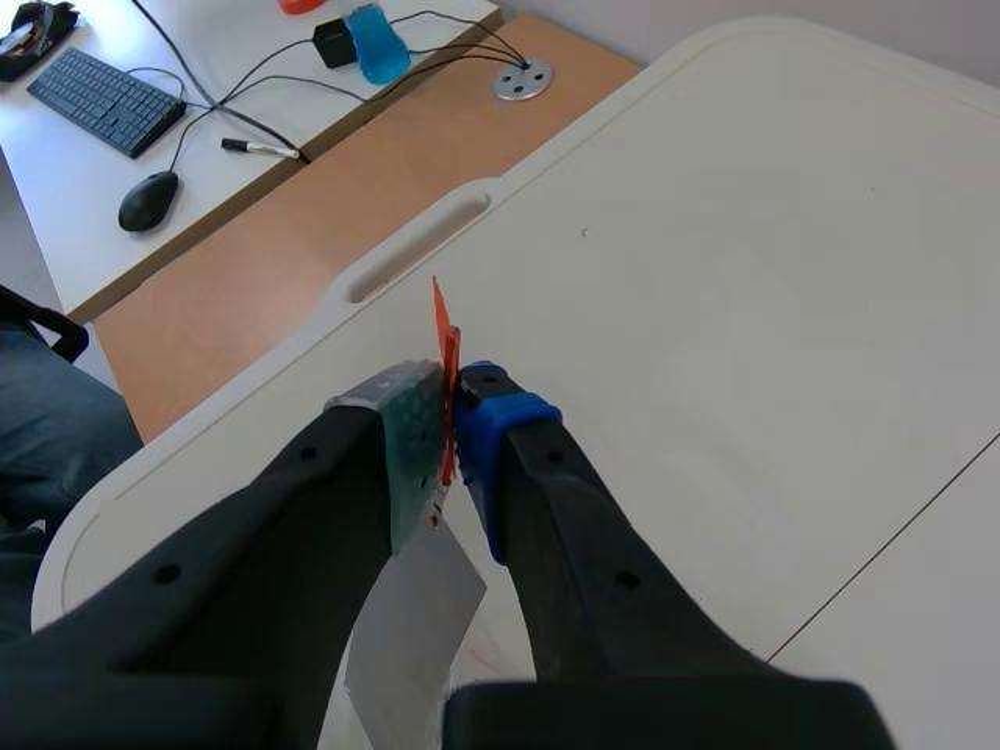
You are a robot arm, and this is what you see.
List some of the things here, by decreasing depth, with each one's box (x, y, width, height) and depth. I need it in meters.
black keyboard: [28, 48, 158, 110], 0.915 m
black power adapter: [312, 19, 46, 50], 0.827 m
black computer mouse: [119, 170, 61, 61], 0.779 m

